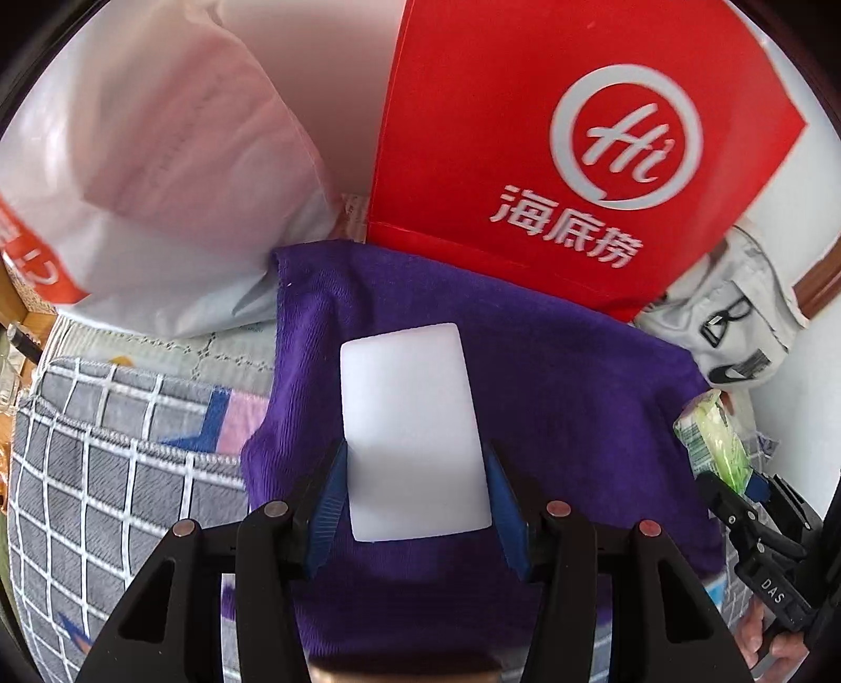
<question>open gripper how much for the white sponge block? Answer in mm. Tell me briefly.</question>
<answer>About 45mm, judging by the image.</answer>
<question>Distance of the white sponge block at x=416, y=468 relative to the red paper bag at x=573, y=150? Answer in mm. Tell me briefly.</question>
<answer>Straight line: 154mm.</answer>
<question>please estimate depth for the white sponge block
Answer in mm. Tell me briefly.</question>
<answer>105mm from the camera.</answer>
